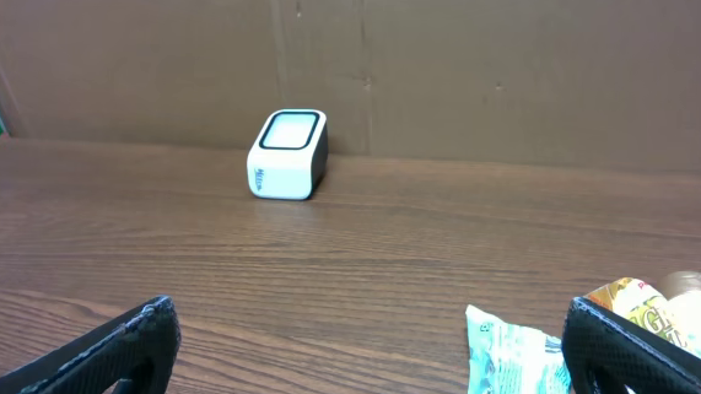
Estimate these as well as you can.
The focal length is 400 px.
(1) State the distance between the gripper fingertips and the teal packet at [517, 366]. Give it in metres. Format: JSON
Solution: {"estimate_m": 0.212}
